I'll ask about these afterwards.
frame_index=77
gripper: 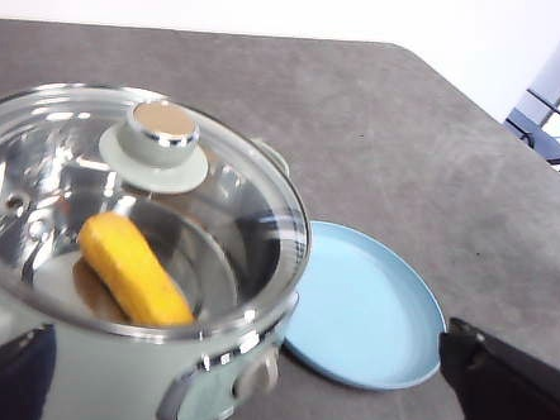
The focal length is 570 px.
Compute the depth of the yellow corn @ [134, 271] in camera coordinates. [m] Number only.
0.390
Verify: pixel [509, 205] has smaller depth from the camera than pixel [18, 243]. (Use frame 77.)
No
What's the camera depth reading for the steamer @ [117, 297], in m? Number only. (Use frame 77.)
0.396
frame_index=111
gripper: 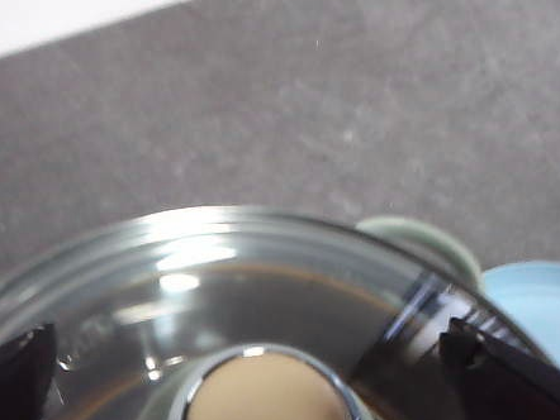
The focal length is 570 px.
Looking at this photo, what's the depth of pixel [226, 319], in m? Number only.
0.252
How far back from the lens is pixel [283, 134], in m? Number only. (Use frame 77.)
0.779
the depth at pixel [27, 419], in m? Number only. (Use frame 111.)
0.112
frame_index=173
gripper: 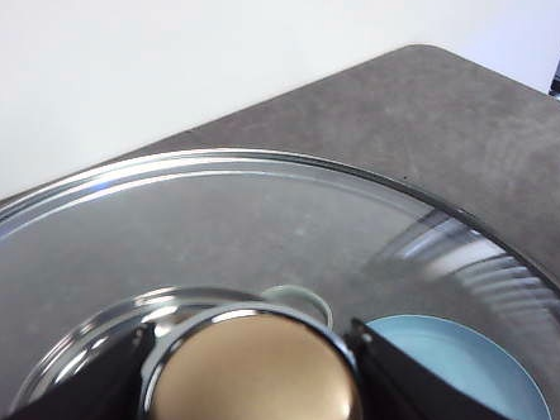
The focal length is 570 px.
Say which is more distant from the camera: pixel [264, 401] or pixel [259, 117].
pixel [259, 117]
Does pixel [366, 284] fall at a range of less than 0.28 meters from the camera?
No
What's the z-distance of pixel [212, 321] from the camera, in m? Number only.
0.108
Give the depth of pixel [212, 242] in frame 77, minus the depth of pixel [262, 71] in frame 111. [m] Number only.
-0.098
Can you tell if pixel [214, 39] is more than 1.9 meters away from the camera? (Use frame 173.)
No
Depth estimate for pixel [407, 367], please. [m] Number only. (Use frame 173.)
0.106
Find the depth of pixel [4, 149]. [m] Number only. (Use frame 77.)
0.365
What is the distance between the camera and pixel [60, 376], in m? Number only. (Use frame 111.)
0.223
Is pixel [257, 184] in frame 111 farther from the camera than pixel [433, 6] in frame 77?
No
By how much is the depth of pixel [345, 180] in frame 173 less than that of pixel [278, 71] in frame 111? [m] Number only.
0.365
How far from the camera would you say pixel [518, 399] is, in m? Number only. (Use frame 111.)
0.104
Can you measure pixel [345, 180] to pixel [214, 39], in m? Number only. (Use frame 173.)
0.692
